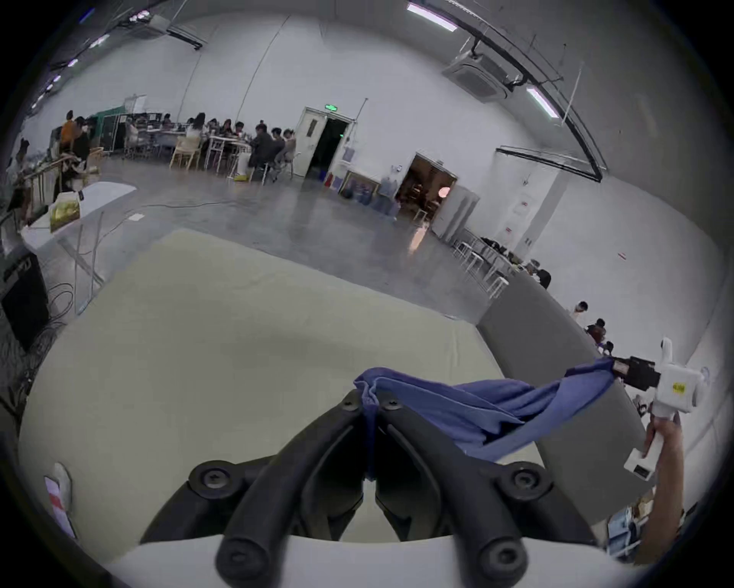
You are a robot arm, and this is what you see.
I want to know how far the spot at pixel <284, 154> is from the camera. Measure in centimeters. Around 396.7 centimeters
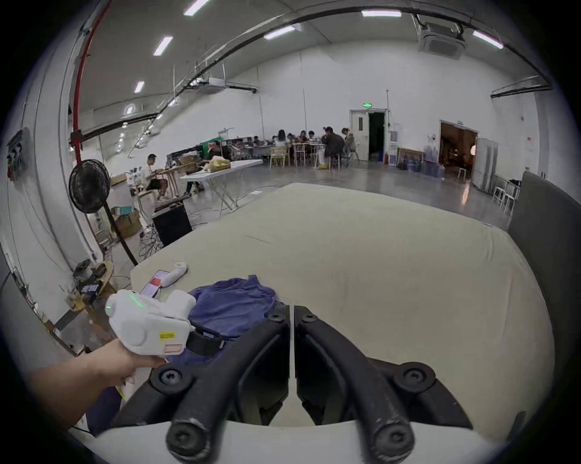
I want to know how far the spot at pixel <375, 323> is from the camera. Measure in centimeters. Around 36.9 centimeters
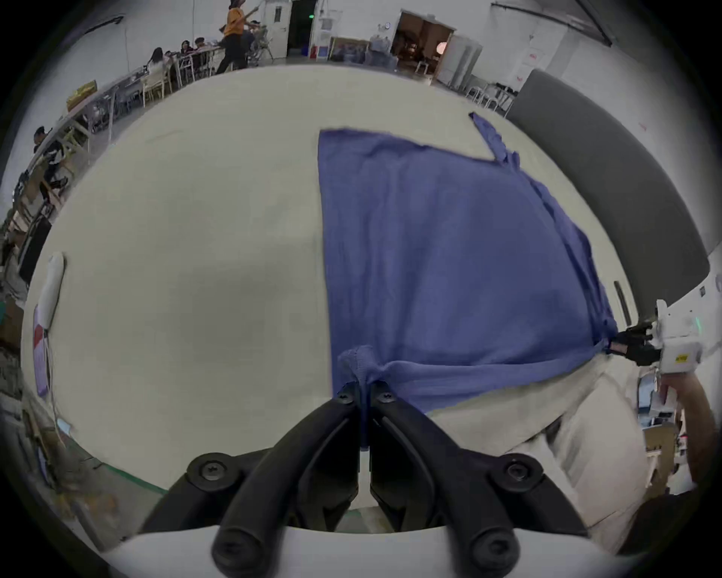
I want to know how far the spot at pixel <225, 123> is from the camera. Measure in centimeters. Around 29.0 centimeters
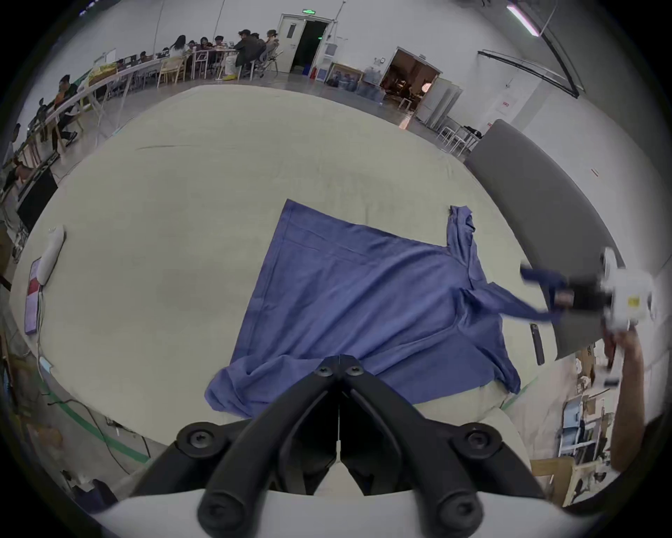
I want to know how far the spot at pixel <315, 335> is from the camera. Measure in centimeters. Around 23.5 centimeters
